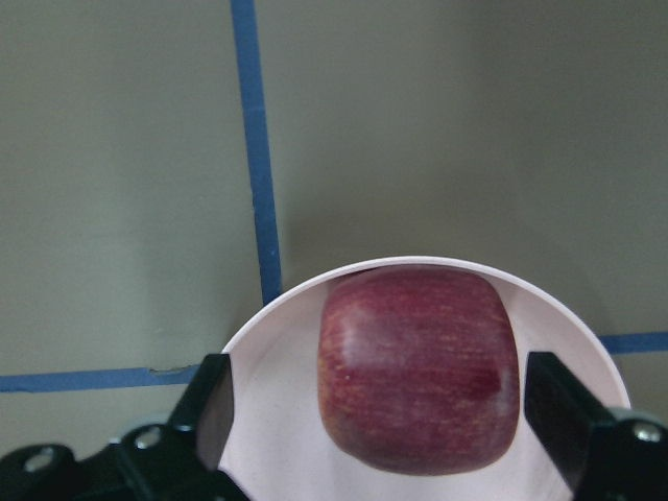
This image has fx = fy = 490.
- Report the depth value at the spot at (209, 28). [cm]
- Roughly 20.3cm.
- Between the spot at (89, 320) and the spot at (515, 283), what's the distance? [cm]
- Roughly 19.4cm.
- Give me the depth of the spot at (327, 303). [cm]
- Roughly 17.9cm.
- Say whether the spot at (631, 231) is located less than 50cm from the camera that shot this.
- Yes.
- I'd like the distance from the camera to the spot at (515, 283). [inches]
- Roughly 7.7in.
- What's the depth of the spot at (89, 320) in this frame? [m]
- Roughly 0.232m.
